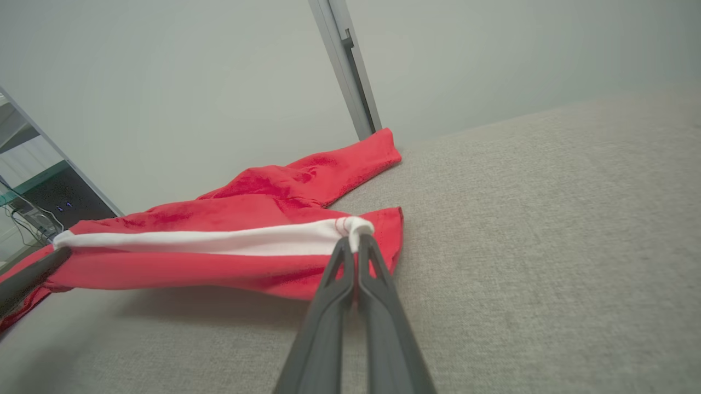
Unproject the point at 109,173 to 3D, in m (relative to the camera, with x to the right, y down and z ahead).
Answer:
(-0.826, -0.156, 0.912)

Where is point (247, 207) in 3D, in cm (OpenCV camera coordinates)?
(-9.7, -1.0, 25.6)

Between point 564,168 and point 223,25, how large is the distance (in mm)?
698

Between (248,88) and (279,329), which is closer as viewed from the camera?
(279,329)

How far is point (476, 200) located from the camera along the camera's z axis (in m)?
0.208

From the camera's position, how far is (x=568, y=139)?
23.6cm

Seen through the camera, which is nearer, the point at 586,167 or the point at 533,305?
the point at 533,305

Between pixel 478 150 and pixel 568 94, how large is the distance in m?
0.469

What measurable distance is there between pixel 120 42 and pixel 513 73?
911 millimetres

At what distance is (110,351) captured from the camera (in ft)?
0.730

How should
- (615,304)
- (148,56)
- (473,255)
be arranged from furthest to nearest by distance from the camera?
(148,56)
(473,255)
(615,304)

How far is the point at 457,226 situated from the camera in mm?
193

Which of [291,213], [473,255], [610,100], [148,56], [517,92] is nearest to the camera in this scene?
[473,255]

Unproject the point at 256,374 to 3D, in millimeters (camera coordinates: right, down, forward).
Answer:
(-55, 92, 159)

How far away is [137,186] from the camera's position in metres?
0.932

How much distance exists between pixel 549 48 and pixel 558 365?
0.634m

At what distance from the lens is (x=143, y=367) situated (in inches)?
7.69

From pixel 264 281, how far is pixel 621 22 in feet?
2.430

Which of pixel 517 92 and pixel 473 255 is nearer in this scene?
pixel 473 255

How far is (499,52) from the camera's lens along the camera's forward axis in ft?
1.733

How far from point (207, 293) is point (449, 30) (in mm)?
612

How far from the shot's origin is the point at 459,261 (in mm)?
169

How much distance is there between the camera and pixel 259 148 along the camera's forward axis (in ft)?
2.506
